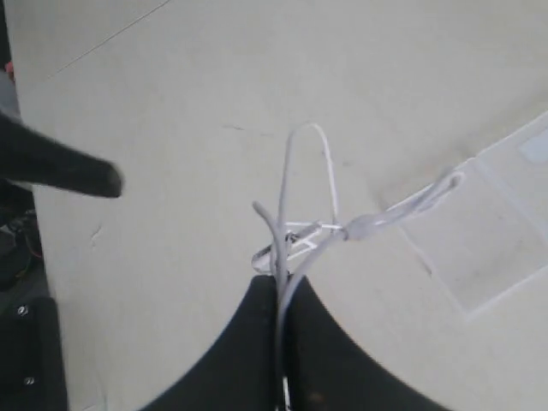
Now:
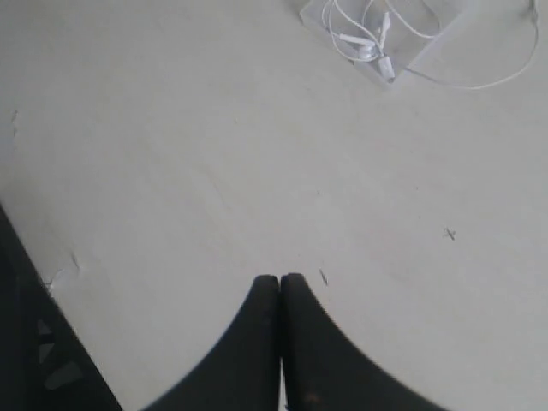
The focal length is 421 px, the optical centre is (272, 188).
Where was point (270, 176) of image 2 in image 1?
hidden
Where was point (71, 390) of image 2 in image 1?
out of view
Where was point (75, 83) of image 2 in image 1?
[158, 214]
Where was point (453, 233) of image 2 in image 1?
out of view
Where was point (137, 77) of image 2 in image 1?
[214, 225]
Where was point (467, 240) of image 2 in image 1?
out of view
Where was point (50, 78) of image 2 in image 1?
[138, 203]
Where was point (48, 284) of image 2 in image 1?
out of view
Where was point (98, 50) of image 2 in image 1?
[186, 189]
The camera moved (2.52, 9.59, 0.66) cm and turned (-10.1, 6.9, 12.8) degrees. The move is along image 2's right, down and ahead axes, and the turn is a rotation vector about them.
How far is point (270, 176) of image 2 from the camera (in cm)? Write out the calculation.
In image 1: hidden, so can't triangulate
Estimated depth ≈ 38.8 cm
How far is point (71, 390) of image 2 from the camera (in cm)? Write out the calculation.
In image 1: out of view, so can't triangulate
Estimated depth ≈ 50.6 cm
